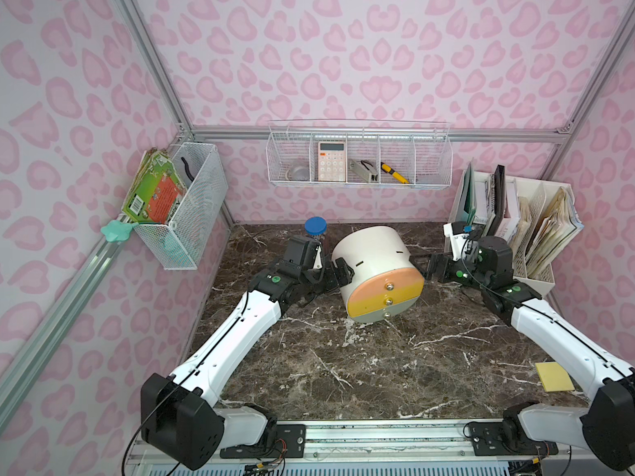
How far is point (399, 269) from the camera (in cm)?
77.0
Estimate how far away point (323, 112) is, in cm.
94.1
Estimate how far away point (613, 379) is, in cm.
42.5
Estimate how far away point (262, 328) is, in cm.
51.6
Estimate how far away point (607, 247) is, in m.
0.87
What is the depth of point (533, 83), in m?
0.88
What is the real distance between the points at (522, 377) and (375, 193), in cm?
76.2
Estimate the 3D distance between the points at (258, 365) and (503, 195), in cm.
85.0
